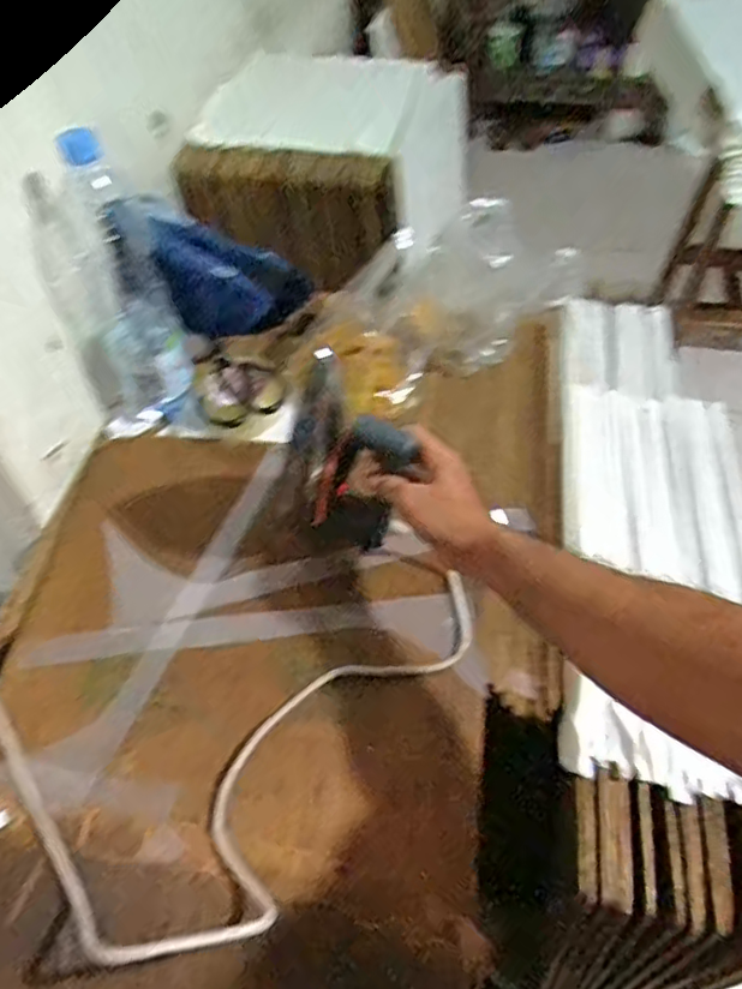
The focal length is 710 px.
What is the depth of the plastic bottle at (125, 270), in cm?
78.4
